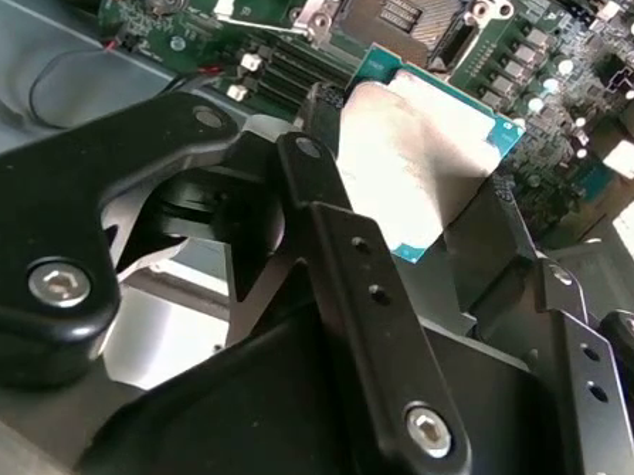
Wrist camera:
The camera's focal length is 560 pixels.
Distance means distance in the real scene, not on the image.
direct distance pixel (324, 58)–pixel (284, 128) - 19 centimetres.
camera-to-pixel (284, 128) distance - 13 centimetres.
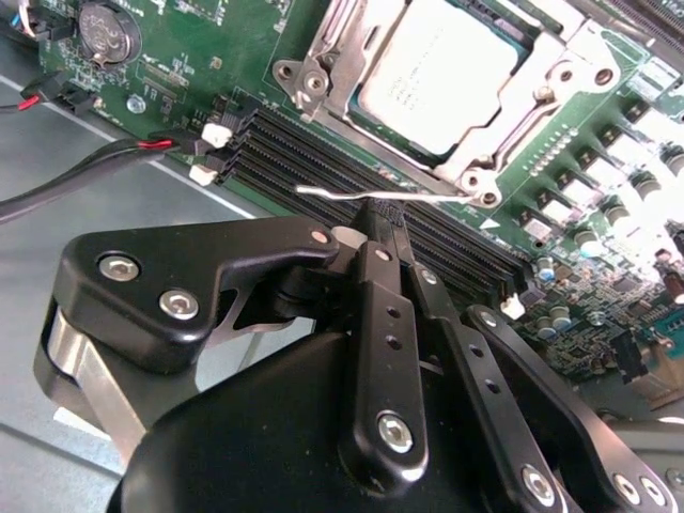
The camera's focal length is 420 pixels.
direct distance pixel (138, 162)–pixel (480, 66) - 12 centimetres.
camera-to-pixel (480, 66) distance - 14 centimetres.
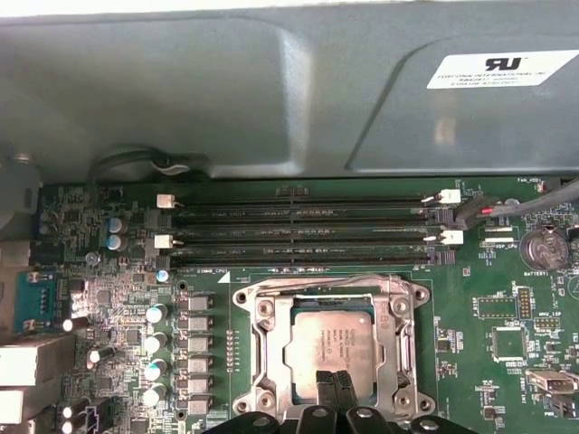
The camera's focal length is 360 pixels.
direct distance pixel (403, 70)–pixel (531, 190) - 15 centimetres.
camera-to-pixel (128, 350) distance - 19 centimetres.
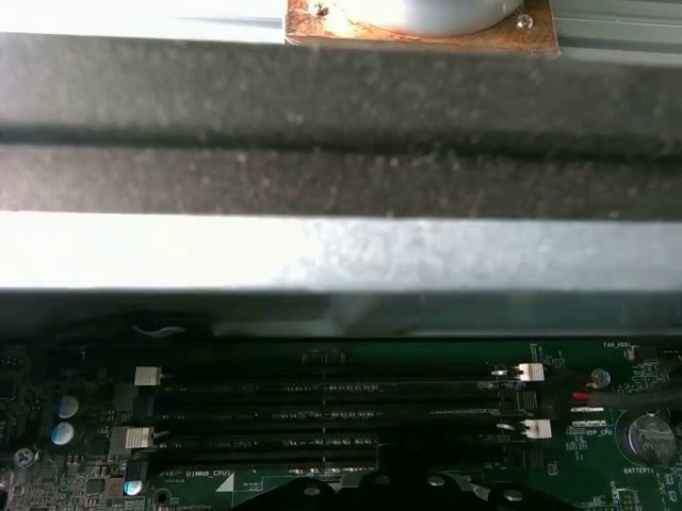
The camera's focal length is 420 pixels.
direct distance pixel (385, 355)–pixel (90, 484) - 12 centimetres.
camera-to-pixel (471, 112) distance - 3 centimetres.
